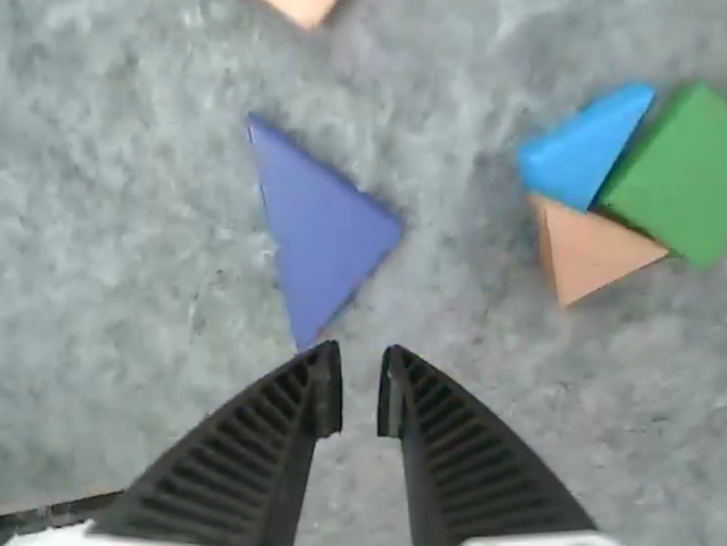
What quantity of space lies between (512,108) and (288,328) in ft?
0.29

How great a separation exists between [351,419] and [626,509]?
0.10m

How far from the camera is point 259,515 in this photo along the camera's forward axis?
8.4 centimetres

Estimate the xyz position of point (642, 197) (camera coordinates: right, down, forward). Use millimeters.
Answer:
(71, -19, 149)

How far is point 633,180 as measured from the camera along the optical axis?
0.485 feet

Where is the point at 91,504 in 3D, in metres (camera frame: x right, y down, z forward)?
(-0.094, 0.080, 0.210)

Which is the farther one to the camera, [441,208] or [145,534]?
[441,208]

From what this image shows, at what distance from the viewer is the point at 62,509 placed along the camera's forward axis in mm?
211

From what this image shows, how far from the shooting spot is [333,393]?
4.69 inches

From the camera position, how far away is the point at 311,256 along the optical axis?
163 mm

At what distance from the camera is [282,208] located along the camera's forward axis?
15.7 centimetres

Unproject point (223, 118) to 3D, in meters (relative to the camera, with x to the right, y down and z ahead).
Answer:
(-0.035, -0.039, 0.152)

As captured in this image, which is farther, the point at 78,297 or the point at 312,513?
the point at 312,513

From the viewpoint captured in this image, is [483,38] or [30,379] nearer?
[483,38]

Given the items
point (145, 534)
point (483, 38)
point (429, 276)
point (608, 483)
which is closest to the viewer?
point (145, 534)

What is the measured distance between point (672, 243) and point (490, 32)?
0.238 feet

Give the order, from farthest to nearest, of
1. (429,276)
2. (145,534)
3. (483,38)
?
(429,276) → (483,38) → (145,534)

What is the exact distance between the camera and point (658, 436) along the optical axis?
0.621 feet

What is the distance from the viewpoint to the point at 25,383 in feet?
0.62

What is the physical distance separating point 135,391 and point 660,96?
0.17m

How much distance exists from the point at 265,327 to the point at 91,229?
5.5 cm

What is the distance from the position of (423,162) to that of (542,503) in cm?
9.3

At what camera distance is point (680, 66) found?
0.14m
